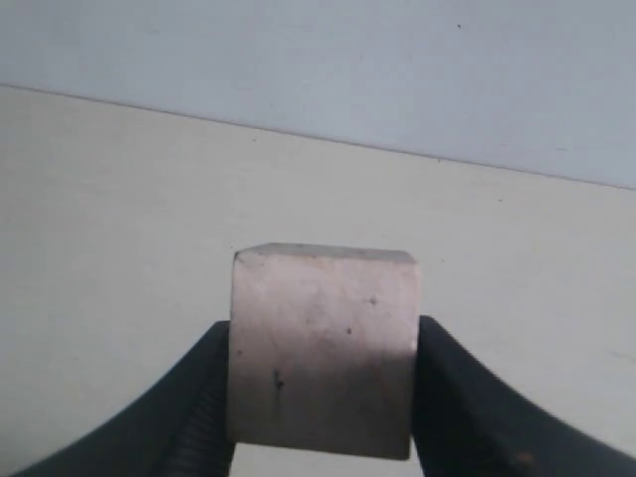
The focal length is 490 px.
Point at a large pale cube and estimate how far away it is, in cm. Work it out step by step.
Location: (323, 325)
Opposite edges: (230, 343), (414, 356)
Span in pixels = sqrt((414 - 230)^2 + (356 - 343)^2) = 184 px
Real span: about 3.7 cm
Depth = focal length * real span / span in pixels = 490 * 3.7 / 184 = 9.9 cm
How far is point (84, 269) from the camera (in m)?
0.486
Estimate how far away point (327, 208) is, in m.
0.466
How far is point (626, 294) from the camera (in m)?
0.394
